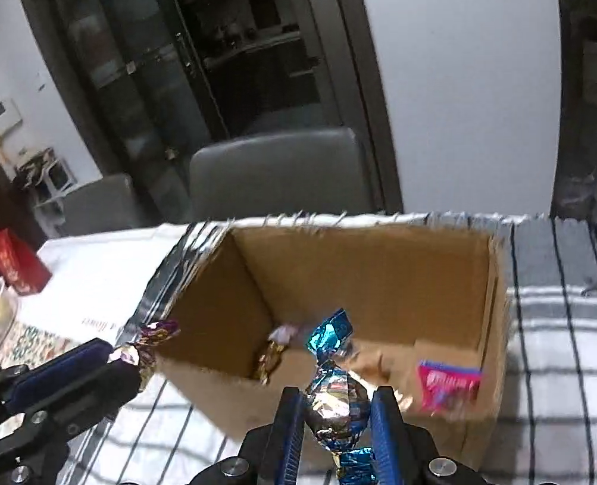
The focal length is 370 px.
1. Depth of the surface at [309, 103] from the viewer? Measure in m. Use a full sentence.
From where the picture was taken, the surface at [309, 103] is about 3.262 m away.
2. Find the distance between the surface at [548, 138] and the camera. Measure in m. Use a full sentence.
The estimated depth of the surface at [548, 138] from the camera is 0.999 m.
3. Do you think the surface at [384, 203] or the surface at [238, 181] is closer to the camera? Use a full sentence.
Between the surface at [384, 203] and the surface at [238, 181], the one closer to the camera is the surface at [238, 181].
4. Could you check which is nearer to the camera, the surface at [482, 159] or the surface at [443, 204]? Use a full sentence.
For the surface at [482, 159] versus the surface at [443, 204], closer to the camera is the surface at [482, 159].
5. I'd like the distance from the camera to the surface at [81, 325]. Measure in m. Use a full sentence.
The distance between the lens and the surface at [81, 325] is 0.575 m.
6. Distance between the surface at [238, 181] and the surface at [482, 159] please
Measure in m. Use a full sentence.
The vector from the surface at [238, 181] to the surface at [482, 159] has a length of 0.913 m.
7. Please compute the straight-line distance between the surface at [443, 204] and the surface at [309, 103]. Measure in m. Use a full sentence.
Going straight from the surface at [443, 204] to the surface at [309, 103] covers 2.281 m.
8. How far is it from the surface at [384, 203] over to the surface at [81, 325]? Measure in m. Use a full sentence.
distance from the surface at [384, 203] to the surface at [81, 325] is roughly 1.178 m
